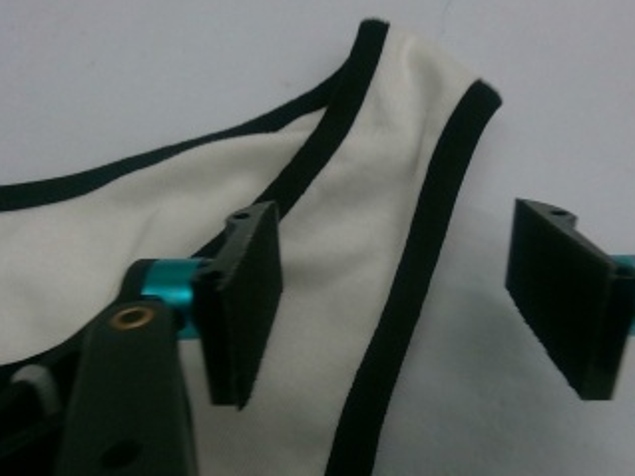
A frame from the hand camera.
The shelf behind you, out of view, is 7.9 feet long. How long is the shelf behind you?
7.9 feet long
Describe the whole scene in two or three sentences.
A white piece of clothing with black trim lies on a plain, pale surface. Your two dark gripper jaws, with teal parts behind them, are open on the left and right. The left jaw is over part of the cloth, while the right one is over the bare surface.
How far back from the lens is the point at 419,148, in mm? Number only.
127
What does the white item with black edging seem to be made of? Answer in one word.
Fabric
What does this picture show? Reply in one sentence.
It shows a white garment with black trim lying on a pale surface, with your dark gripper jaws in front of it.
